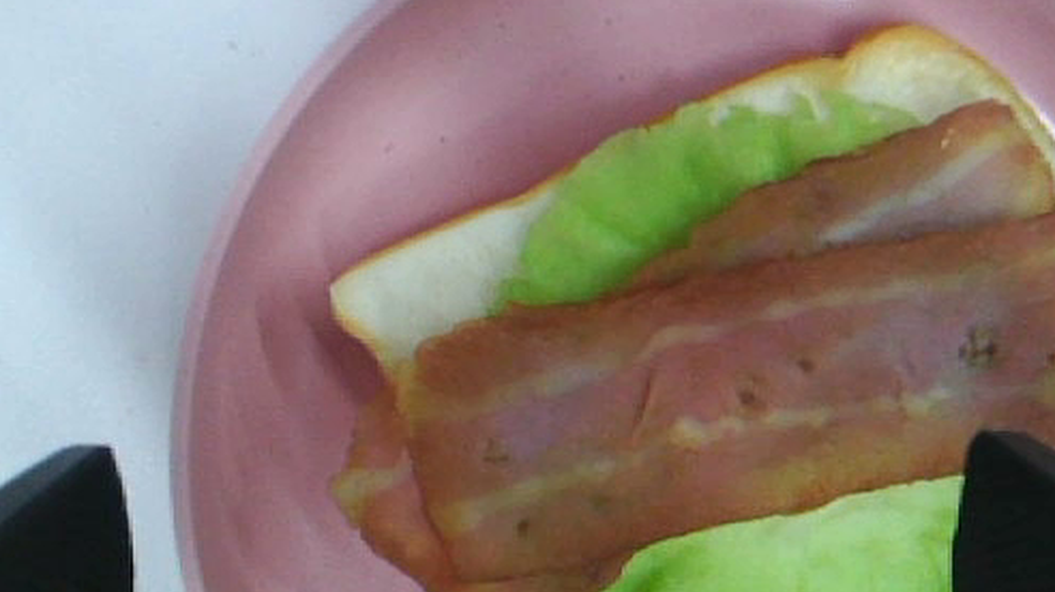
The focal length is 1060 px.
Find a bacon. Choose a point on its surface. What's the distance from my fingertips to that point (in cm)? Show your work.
Where the fingertips would meet: pixel (542, 514), depth ≈ 12.1 cm
Bacon: pixel (592, 432), depth ≈ 18.0 cm
Forward = object depth − fingertip depth = 18.0 − 12.1 = 5.9 cm
Right of the fingertips ≈ 0.9 cm
Down from the fingertips ≈ 0.2 cm
Distance = √(forward² + right² + down²) = √(5.9² + 0.9² + 0.2²) = 6.0 cm
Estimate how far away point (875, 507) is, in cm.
19.1
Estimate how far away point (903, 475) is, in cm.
18.4
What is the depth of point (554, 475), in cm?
18.0
